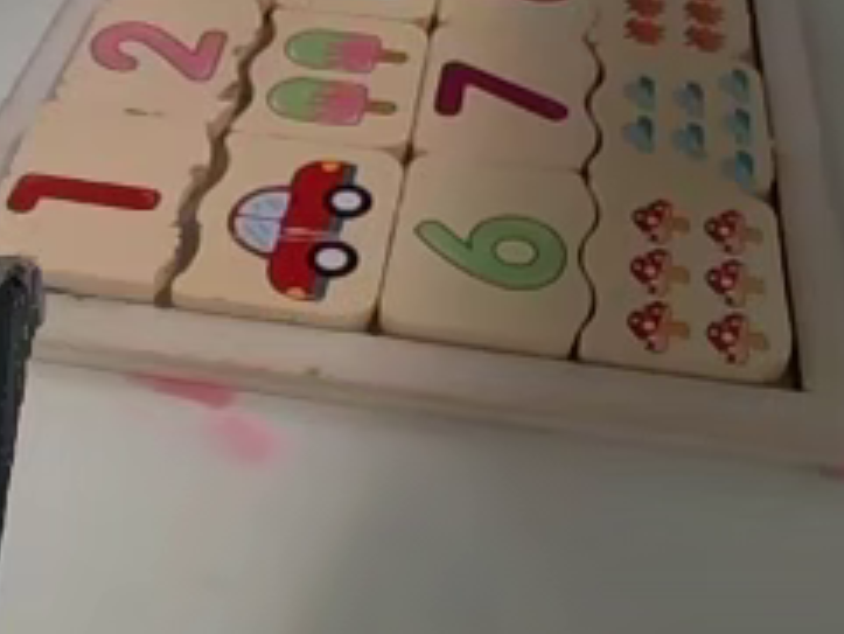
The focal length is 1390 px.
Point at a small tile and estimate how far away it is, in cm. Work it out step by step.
Pixel: (485, 274)
Edges: (393, 246), (578, 266)
Apparent span = sqrt((578 - 393)^2 + (266 - 246)^2) = 186 px
Physical span: about 2.6 cm
Depth = focal length * physical span / apparent span = 1390 * 2.6 / 186 = 19.4 cm
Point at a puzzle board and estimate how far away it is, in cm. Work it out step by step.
Pixel: (429, 117)
Edges: (51, 34), (818, 137)
Apparent span = sqrt((818 - 51)^2 + (137 - 34)^2) = 774 px
Physical span: about 13.0 cm
Depth = focal length * physical span / apparent span = 1390 * 13.0 / 774 = 23.3 cm
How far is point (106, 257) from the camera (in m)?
0.193
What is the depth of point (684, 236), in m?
0.203
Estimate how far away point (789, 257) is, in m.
0.203
